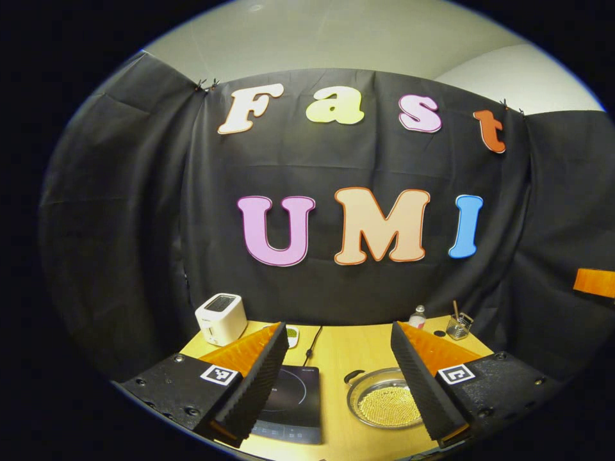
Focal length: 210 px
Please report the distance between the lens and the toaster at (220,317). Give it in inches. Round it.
Approximately 23 inches.
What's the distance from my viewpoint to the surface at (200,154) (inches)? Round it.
Roughly 29 inches.
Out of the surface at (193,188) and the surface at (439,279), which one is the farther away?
The surface at (193,188), I'd say.
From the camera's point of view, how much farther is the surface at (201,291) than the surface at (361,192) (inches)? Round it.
6 inches behind.
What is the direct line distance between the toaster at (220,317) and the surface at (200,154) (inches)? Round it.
About 29 inches.
